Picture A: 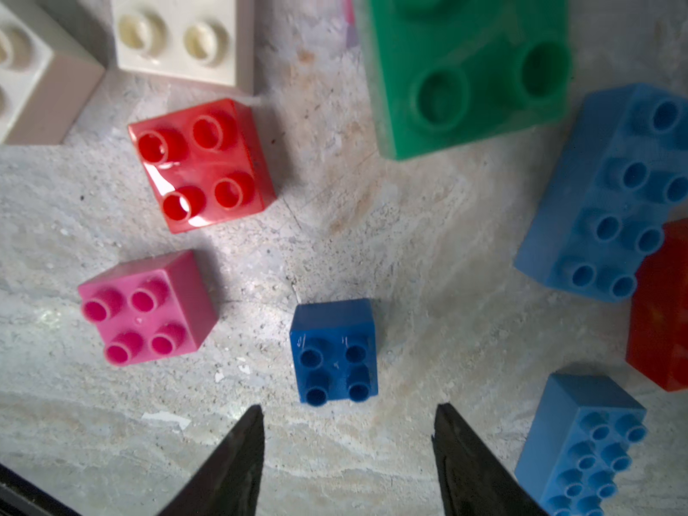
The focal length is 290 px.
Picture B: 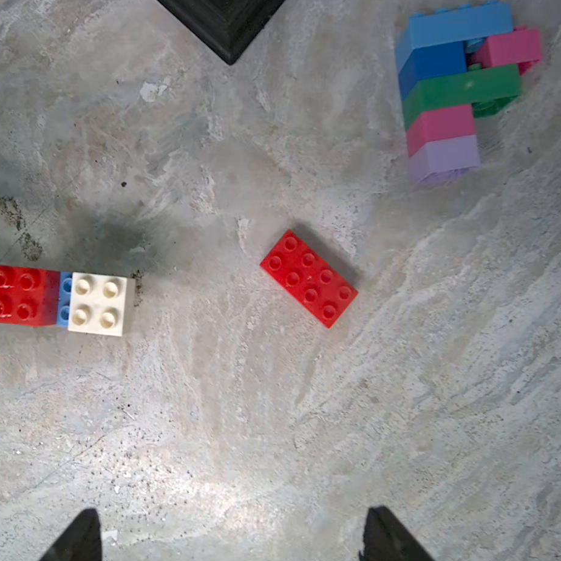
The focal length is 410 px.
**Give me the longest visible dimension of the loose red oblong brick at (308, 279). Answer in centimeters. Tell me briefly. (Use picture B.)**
Along its longest axis, the loose red oblong brick at (308, 279) measures 6.3 centimeters.

